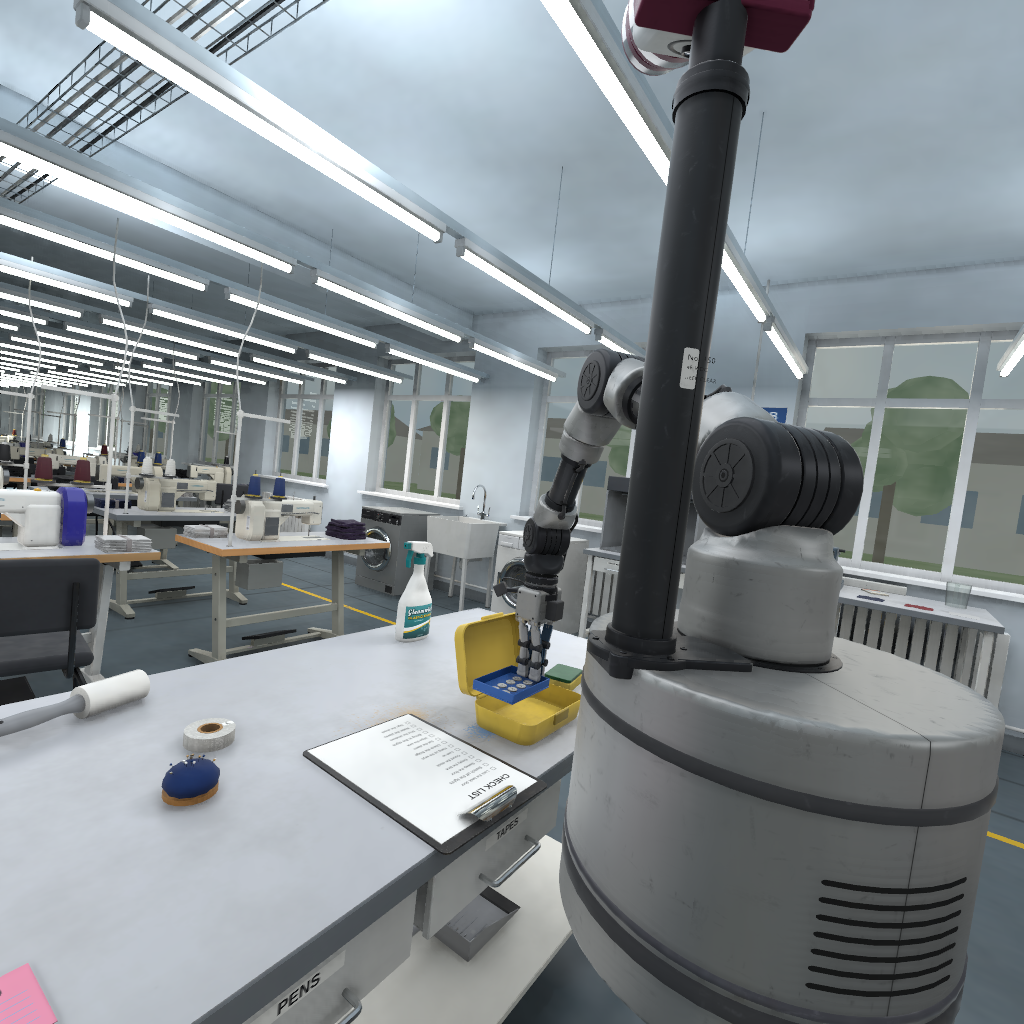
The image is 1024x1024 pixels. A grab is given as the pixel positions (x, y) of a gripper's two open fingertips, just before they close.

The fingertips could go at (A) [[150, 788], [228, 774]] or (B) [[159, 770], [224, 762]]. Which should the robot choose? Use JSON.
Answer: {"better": "A", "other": "misses"}

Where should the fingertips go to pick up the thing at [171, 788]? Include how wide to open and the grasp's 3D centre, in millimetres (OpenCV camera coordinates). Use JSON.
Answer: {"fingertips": [[155, 790], [224, 781]], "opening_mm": 78, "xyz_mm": [-423, 360, 719]}

